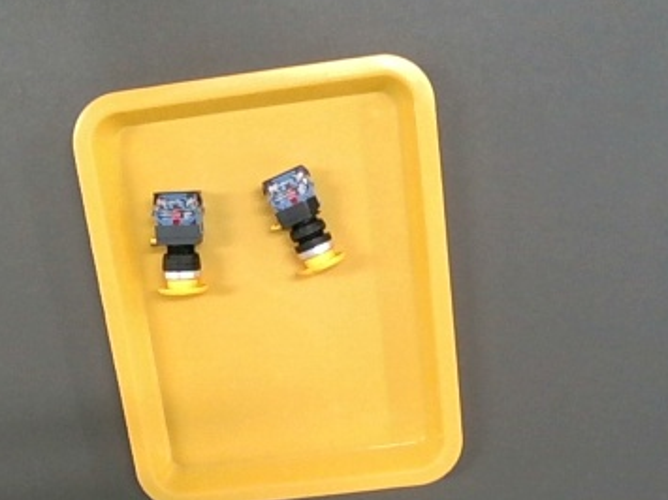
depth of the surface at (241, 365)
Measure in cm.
I'd estimate 59.0 centimetres.
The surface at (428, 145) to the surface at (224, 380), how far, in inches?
Close to 9.6 inches.
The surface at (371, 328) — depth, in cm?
About 59.1 centimetres from the camera.
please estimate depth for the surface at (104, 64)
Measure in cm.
The surface at (104, 64) sits about 55.7 centimetres away.
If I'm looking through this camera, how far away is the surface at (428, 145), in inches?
Approximately 21.5 inches.
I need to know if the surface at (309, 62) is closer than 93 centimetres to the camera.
yep
